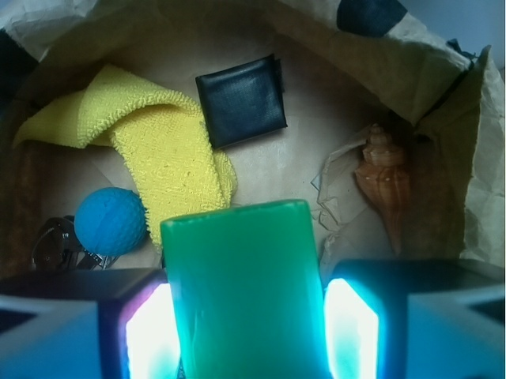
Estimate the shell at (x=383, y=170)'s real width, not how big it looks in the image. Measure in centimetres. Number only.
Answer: 2.8
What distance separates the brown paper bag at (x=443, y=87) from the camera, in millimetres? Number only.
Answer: 78
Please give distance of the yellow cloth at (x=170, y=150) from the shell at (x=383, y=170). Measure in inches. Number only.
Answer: 4.8
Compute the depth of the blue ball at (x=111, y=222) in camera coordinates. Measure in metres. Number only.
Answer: 0.135
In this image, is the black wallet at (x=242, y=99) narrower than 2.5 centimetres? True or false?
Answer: false
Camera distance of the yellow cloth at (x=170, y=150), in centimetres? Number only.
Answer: 14.7
